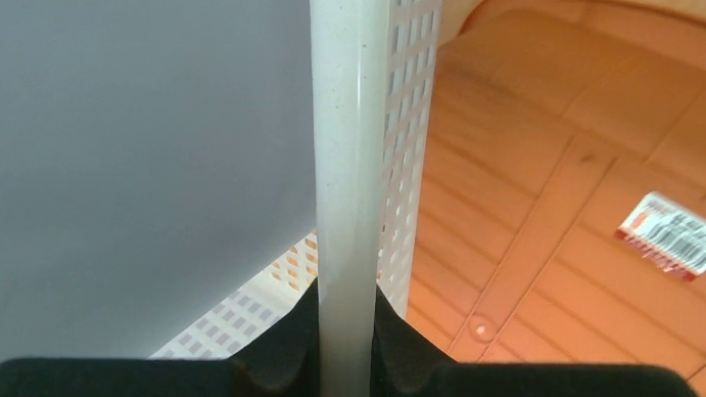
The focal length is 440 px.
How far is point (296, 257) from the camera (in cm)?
26.9
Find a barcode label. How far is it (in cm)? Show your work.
Position in the image: (676, 237)
Opposite edges: (659, 266), (690, 212)
Size in the image = sqrt((690 - 659)**2 + (266 - 212)**2) = 62 px
True size ~ 3.0 cm
Depth = focal length * true size / size in the image = 440 * 3.0 / 62 = 21.3 cm
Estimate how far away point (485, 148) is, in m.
0.26
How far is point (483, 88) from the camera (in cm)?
24.7
